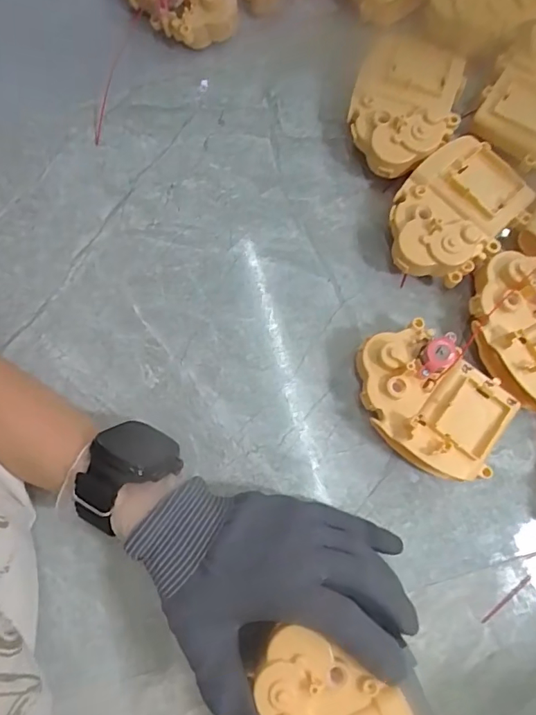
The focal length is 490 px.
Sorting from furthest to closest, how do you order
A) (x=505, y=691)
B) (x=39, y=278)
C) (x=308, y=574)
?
(x=39, y=278)
(x=505, y=691)
(x=308, y=574)

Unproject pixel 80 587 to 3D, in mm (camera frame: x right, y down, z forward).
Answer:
(-118, 145, 309)

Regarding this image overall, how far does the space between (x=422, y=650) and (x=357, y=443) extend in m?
0.128

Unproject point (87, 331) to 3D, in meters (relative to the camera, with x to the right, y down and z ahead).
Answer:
(-0.125, -0.018, 0.342)

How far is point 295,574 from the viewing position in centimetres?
25.1

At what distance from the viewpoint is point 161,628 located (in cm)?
30.4

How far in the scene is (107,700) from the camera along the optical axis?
0.966 ft

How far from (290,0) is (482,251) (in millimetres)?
268

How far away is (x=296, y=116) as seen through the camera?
0.377m

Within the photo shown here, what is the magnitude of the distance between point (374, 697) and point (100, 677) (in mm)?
165

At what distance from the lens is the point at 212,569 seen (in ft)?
0.834

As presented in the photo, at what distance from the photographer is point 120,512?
0.267 metres

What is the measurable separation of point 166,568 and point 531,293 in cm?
27.1

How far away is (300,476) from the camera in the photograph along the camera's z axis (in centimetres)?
32.2

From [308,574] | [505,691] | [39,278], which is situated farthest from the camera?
[39,278]

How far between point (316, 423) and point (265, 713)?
160 mm

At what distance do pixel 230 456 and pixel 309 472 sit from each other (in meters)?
0.053

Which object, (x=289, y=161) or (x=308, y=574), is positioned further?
(x=289, y=161)

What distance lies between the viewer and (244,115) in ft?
1.244

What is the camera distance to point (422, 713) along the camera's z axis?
286 mm

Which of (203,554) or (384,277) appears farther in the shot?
(384,277)

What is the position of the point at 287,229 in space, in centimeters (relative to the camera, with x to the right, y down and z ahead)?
(1.4, -9.2, 35.6)

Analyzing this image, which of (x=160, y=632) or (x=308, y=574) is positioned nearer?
(x=308, y=574)
